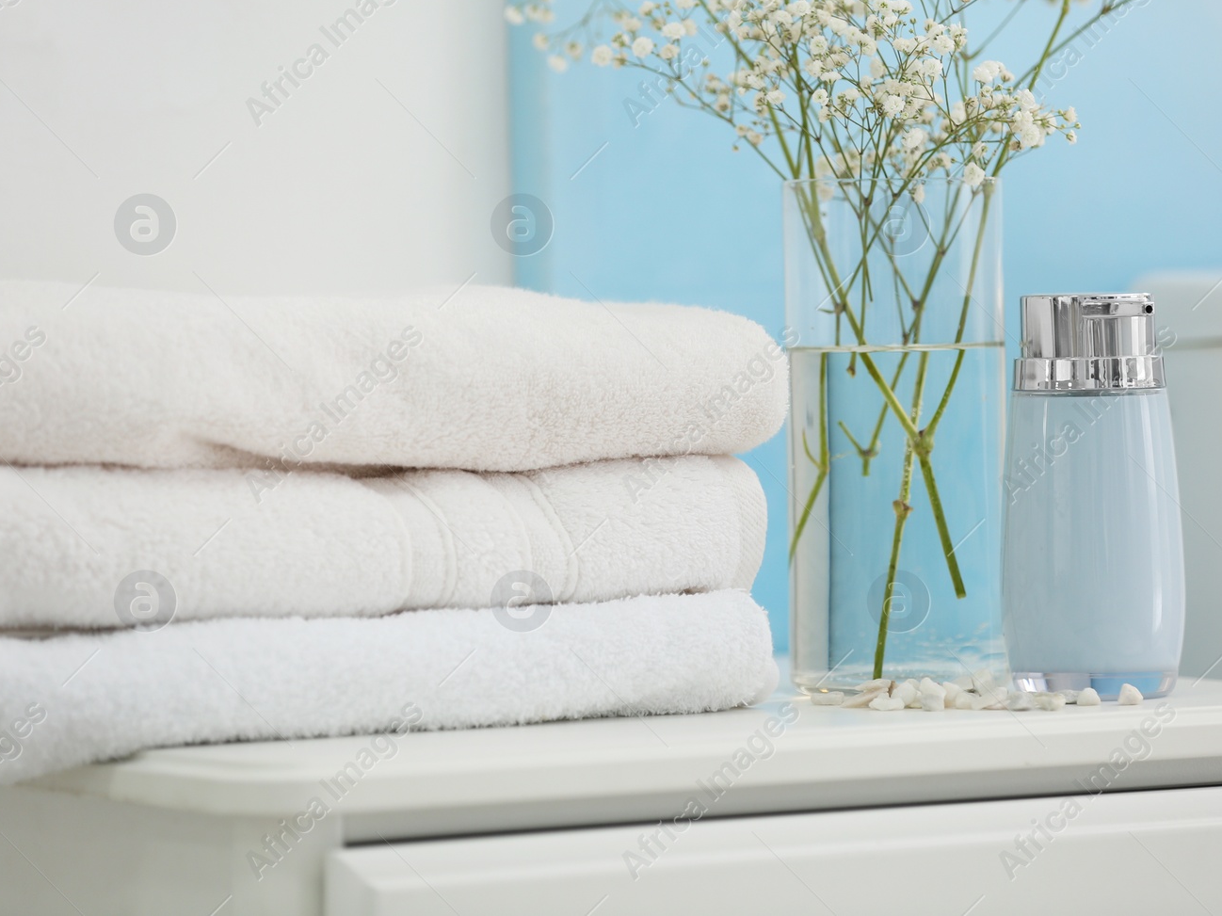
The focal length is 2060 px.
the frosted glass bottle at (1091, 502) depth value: 809 mm.
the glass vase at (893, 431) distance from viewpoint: 846 mm.
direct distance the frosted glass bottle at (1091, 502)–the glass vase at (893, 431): 87 mm.
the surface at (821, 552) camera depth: 850 mm.
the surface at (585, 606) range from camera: 779 mm.
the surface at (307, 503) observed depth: 736 mm.
